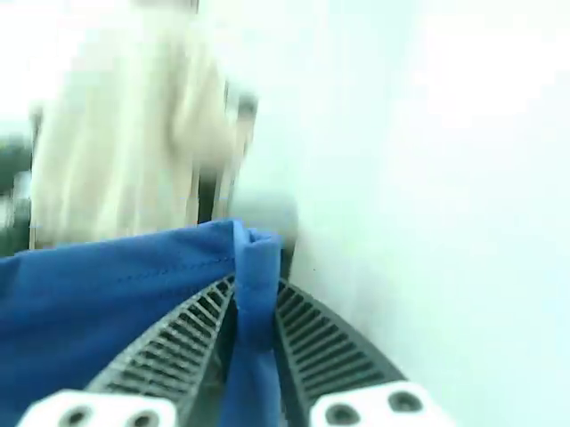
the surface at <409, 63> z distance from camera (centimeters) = 123
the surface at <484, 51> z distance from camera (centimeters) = 91
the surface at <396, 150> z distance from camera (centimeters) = 124
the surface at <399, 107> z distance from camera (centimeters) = 126
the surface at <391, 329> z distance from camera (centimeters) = 116
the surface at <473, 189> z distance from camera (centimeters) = 89
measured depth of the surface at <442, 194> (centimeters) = 100
